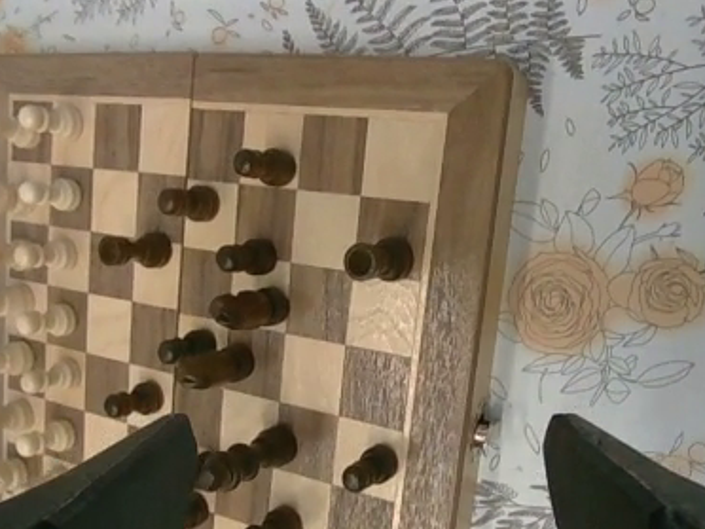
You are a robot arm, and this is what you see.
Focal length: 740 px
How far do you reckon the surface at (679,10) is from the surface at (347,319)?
16.8 centimeters.
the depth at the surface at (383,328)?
29.9 centimeters.
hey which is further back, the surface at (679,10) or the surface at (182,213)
The surface at (182,213).
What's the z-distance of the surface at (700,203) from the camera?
26.6 centimeters.
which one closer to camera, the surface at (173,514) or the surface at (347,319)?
The surface at (173,514).
